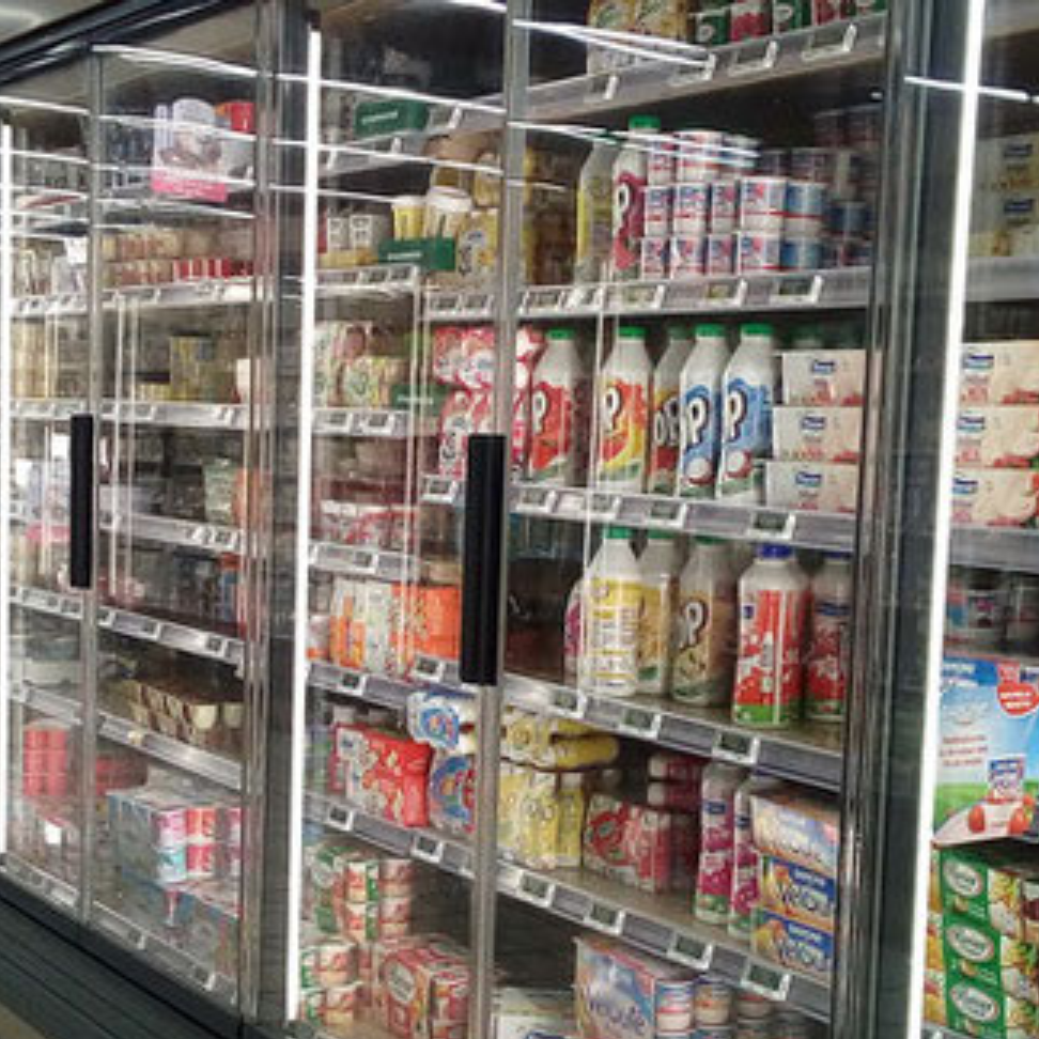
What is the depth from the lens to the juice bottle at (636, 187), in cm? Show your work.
Edges: (640, 116), (619, 278)
True size across the view ≈ 25.9 cm
Size in the image = sqrt((640 - 619)^2 + (278 - 116)^2) = 163 px
Focal length ≈ 1740 px
Distance from the camera = focal length * true size / size in the image = 1740 * 25.9 / 163 = 276.5 cm
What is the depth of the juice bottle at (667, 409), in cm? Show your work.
Edges: (677, 325), (655, 493)
True size across the view ≈ 26.7 cm
Size in the image = sqrt((677 - 655)^2 + (493 - 325)^2) = 169 px
Distance from the camera = focal length * true size / size in the image = 1740 * 26.7 / 169 = 274.9 cm
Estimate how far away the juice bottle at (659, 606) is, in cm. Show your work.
Edges: (660, 535), (656, 695)
True size across the view ≈ 25.4 cm
Size in the image = sqrt((660 - 656)^2 + (695 - 535)^2) = 160 px
Distance from the camera = focal length * true size / size in the image = 1740 * 25.4 / 160 = 276.2 cm
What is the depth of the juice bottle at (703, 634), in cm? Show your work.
Edges: (709, 542), (699, 707)
True size across the view ≈ 25.6 cm
Size in the image = sqrt((709 - 699)^2 + (707 - 542)^2) = 165 px
Distance from the camera = focal length * true size / size in the image = 1740 * 25.6 / 165 = 270.0 cm
